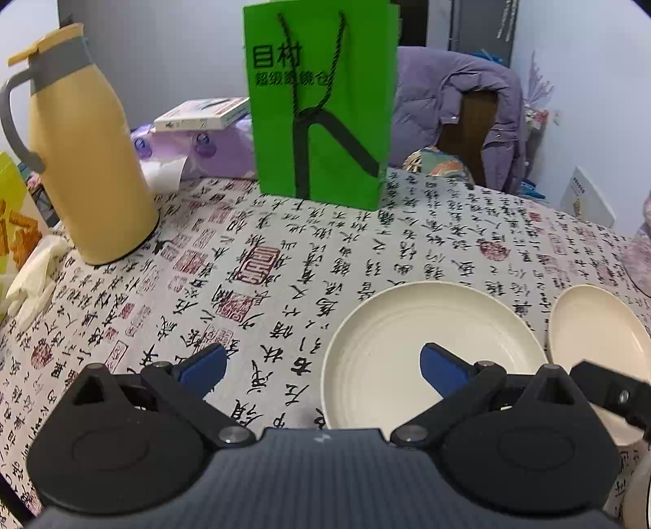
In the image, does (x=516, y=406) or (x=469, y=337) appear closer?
(x=516, y=406)

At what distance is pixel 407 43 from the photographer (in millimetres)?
3337

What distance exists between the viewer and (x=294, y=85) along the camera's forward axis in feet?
1.013

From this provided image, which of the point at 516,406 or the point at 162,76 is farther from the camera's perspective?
the point at 162,76

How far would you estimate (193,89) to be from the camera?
94.17 inches

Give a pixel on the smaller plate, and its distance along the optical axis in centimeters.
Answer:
(431, 329), 27.2 centimeters

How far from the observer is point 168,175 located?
42.6 cm

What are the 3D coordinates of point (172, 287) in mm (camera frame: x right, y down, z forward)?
(-170, 19, 313)

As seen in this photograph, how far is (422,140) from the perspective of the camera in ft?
2.918

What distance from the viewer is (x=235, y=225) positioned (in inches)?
14.96

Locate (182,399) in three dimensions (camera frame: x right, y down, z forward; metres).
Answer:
(-0.038, 0.035, 0.071)

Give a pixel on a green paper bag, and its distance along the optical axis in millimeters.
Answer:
(321, 106), 320 millimeters

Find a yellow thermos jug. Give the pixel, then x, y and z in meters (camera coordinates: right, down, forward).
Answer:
[81,158], at (-0.274, -0.127, 0.245)

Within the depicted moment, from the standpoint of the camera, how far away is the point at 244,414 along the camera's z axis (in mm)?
220

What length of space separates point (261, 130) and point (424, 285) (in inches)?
11.12

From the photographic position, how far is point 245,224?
0.379m

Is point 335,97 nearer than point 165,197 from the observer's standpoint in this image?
Yes

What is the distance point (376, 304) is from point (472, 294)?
0.318 ft

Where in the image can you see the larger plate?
(598, 333)

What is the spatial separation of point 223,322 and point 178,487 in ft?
0.828

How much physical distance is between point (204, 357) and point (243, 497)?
0.081m
